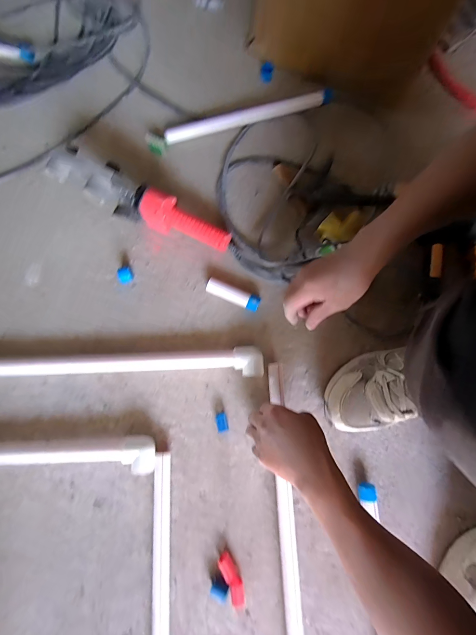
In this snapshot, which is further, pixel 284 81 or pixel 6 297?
pixel 284 81

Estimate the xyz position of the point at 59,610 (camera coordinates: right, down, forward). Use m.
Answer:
(-0.268, 0.439, 0.433)

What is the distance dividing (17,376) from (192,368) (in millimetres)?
300

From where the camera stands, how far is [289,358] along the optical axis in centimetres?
53.2

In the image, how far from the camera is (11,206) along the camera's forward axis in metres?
0.558

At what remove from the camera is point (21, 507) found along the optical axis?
18.34 inches

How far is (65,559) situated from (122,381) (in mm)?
277

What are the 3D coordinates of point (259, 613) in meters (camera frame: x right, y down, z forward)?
(0.034, 0.456, 0.446)

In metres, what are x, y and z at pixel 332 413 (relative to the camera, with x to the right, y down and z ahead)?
(0.155, 0.157, 0.474)

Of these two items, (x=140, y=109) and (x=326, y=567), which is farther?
(x=140, y=109)

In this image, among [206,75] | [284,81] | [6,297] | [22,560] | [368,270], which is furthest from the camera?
[206,75]

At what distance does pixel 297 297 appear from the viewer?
0.402m

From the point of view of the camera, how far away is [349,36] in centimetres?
55.3

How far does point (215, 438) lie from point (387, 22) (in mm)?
790

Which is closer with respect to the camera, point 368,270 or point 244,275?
point 368,270

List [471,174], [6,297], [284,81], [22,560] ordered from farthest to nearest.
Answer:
[284,81] > [6,297] > [22,560] > [471,174]

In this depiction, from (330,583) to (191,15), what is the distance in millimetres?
1205

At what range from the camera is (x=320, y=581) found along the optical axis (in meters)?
0.456

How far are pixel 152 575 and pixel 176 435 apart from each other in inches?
8.07

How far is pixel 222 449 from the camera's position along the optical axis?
0.492 meters

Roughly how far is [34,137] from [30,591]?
2.613ft

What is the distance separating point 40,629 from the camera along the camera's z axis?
0.424 meters

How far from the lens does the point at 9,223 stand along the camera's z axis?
555 mm
